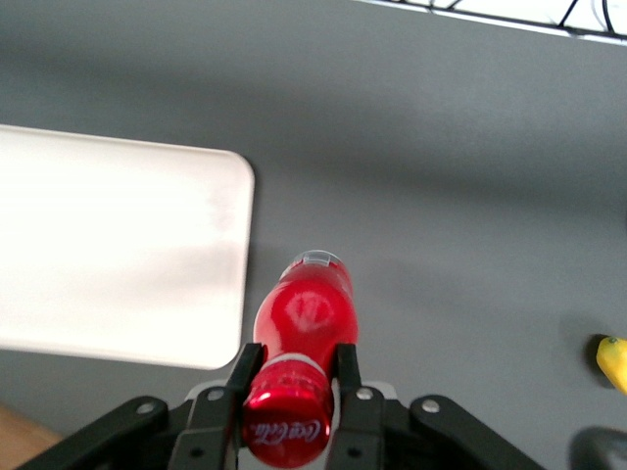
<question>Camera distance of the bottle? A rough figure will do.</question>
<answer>From the lens, the bottle is about 15 cm away.</answer>
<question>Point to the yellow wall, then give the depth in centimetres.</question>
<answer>This image doesn't seem to have a yellow wall in it.</answer>
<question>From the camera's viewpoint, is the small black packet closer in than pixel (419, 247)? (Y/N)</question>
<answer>This photo doesn't show any small black packet.</answer>
